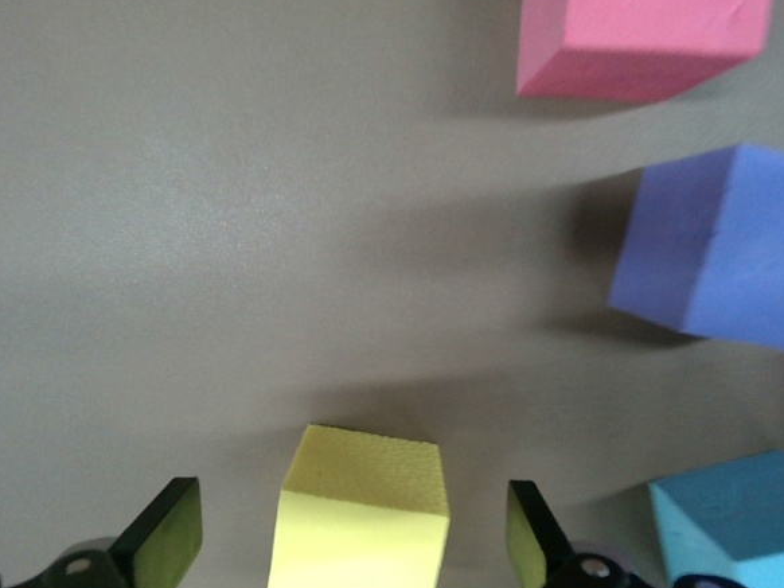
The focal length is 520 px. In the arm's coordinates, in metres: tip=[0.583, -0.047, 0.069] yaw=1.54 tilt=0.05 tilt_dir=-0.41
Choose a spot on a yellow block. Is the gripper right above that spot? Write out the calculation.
Yellow block: at (362, 509)
Going straight down, the gripper lands at: (360, 465)
Gap right in the picture ~ 0.002 m
Gap up in the picture ~ -0.007 m
Picture right, in the arm's axes = (cos(yaw), sin(yaw)) = (cos(1.54), sin(1.54)) = (0.031, 1.000)
Picture up, in the arm's axes = (-sin(yaw), cos(yaw)) = (-1.000, 0.031)
Move = gap right * picture right + gap up * picture up = 0.002 * (0.031, 1.000) + (-0.007) * (-1.000, 0.031) = (0.007, 0.002) m
Target = tip + move = (0.583, -0.047) + (0.007, 0.002) = (0.590, -0.045) m
Distance to move = sqrt(0.007**2 + 0.002**2) = 0.007 m
Lined up (within 0.02 m)? 0.007 < 0.02, so yes
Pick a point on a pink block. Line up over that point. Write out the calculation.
Pink block: at (634, 43)
Going straight down, the gripper lands at: (360, 465)
Gap right in the picture ~ 0.087 m
Gap up in the picture ~ 0.141 m
Picture right, in the arm's axes = (cos(yaw), sin(yaw)) = (cos(1.54), sin(1.54)) = (0.031, 1.000)
Picture up, in the arm's axes = (-sin(yaw), cos(yaw)) = (-1.000, 0.031)
Move = gap right * picture right + gap up * picture up = 0.087 * (0.031, 1.000) + 0.141 * (-1.000, 0.031) = (-0.138, 0.091) m
Target = tip + move = (0.583, -0.047) + (-0.138, 0.091) = (0.445, 0.044) m
Distance to move = sqrt((-0.138)**2 + 0.091**2) = 0.165 m
Lined up before moving (within 0.02 m)? 0.165 >= 0.02, so no
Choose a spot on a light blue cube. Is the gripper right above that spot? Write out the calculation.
Light blue cube: at (714, 265)
Going straight down, the gripper lands at: (360, 465)
Gap right in the picture ~ 0.115 m
Gap up in the picture ~ 0.075 m
Picture right, in the arm's axes = (cos(yaw), sin(yaw)) = (cos(1.54), sin(1.54)) = (0.031, 1.000)
Picture up, in the arm's axes = (-sin(yaw), cos(yaw)) = (-1.000, 0.031)
Move = gap right * picture right + gap up * picture up = 0.115 * (0.031, 1.000) + 0.075 * (-1.000, 0.031) = (-0.071, 0.117) m
Target = tip + move = (0.583, -0.047) + (-0.071, 0.117) = (0.512, 0.070) m
Distance to move = sqrt((-0.071)**2 + 0.117**2) = 0.137 m
Lined up (within 0.02 m)? 0.137 >= 0.02, so no
